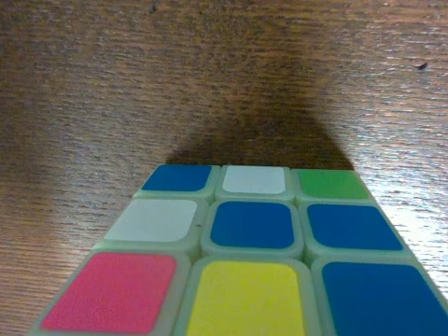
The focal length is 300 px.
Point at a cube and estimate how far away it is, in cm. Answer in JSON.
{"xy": [249, 298], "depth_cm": 4.4}
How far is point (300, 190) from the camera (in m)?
0.071
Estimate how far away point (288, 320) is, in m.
0.041
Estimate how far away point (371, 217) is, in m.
0.062
